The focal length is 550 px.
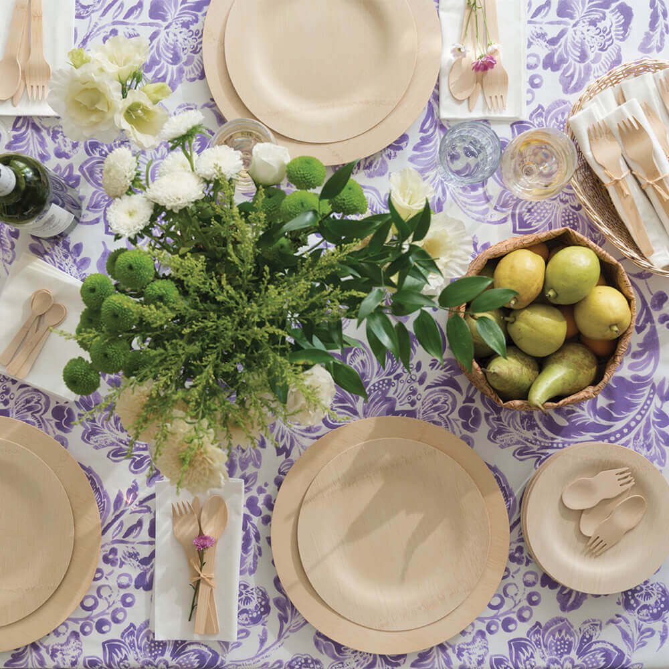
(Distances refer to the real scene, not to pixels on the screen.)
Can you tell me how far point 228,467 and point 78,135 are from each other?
566 mm

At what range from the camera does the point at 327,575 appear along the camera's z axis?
0.90 m

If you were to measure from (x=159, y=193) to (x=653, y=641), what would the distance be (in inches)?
41.8

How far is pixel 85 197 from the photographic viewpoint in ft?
3.11

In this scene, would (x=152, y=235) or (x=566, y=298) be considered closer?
(x=152, y=235)

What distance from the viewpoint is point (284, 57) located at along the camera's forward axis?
946 mm

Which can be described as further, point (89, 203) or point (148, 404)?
point (89, 203)

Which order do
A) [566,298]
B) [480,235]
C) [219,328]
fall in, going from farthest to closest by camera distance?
[480,235] > [566,298] > [219,328]

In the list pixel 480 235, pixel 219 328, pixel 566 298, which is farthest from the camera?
pixel 480 235

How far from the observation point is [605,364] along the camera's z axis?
87 cm

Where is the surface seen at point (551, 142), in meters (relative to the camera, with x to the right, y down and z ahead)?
(0.36, -0.32, 0.90)

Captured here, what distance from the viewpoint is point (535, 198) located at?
0.92m

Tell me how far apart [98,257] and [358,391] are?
56 centimetres

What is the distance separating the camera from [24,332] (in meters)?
0.90

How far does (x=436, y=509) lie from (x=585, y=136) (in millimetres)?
665

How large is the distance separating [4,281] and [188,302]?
1.74ft

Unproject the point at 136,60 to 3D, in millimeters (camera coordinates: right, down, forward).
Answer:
(-212, -293, 584)

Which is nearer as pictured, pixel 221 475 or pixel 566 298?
pixel 221 475

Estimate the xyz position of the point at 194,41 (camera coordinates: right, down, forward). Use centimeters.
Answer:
(-25, -52, 96)

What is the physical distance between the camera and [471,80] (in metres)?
0.95

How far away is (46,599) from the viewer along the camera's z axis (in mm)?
892

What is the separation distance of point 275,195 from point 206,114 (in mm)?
422

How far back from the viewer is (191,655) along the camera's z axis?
92cm
